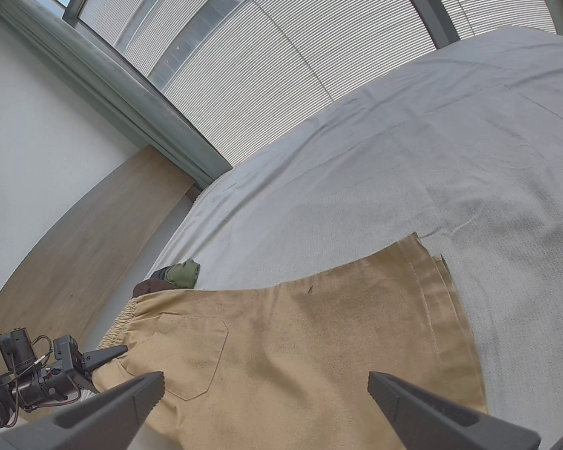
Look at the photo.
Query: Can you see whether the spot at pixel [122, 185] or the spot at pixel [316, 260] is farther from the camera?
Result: I'd go with the spot at pixel [122, 185].
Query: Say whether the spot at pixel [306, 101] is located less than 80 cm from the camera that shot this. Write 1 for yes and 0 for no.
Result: 0
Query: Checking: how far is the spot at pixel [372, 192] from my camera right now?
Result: About 32.1 cm.
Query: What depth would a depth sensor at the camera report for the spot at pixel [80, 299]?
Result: It's about 63.3 cm away.
